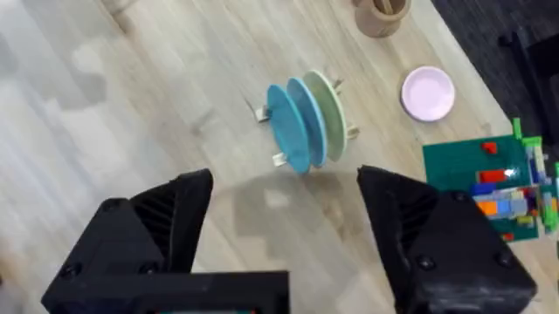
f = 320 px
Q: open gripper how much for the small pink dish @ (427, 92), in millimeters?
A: 82 millimeters
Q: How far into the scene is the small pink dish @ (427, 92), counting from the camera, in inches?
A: 18.4 inches
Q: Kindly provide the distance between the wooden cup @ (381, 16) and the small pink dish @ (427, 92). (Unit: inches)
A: 5.3 inches
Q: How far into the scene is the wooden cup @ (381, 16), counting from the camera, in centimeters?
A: 41.4 centimeters
